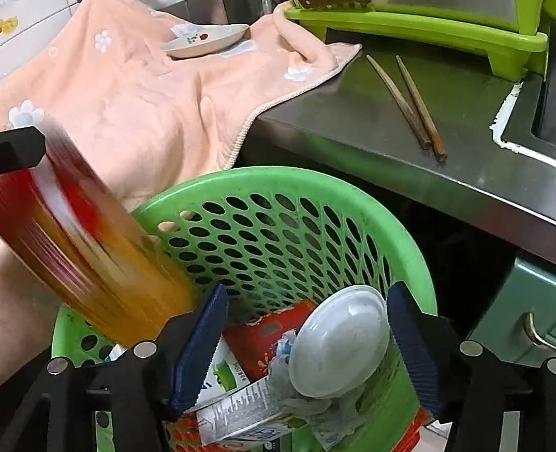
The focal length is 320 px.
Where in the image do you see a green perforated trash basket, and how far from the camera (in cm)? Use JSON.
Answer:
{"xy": [285, 186], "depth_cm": 27.1}

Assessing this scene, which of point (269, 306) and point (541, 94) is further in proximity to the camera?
point (269, 306)

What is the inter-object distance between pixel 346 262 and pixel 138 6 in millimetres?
698

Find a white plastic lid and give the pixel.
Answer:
(337, 341)

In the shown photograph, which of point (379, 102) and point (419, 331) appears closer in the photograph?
point (419, 331)

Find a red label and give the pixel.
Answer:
[83, 243]

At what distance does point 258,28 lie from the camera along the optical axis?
535 millimetres

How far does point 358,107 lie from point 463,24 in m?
0.17

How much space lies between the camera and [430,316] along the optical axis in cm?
9.1

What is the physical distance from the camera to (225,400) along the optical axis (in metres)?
0.27

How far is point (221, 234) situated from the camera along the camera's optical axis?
315mm

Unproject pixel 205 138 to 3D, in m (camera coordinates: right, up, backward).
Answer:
(-0.078, 0.092, -0.327)

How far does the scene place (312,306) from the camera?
0.34 metres

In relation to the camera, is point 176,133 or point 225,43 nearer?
point 176,133

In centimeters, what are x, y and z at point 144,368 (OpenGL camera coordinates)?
(-3.4, -3.6, -7.0)

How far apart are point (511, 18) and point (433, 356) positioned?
34.2cm

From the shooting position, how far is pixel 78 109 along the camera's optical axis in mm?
480

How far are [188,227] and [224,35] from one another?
490 millimetres

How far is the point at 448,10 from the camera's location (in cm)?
25.4

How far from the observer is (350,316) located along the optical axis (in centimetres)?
22.9
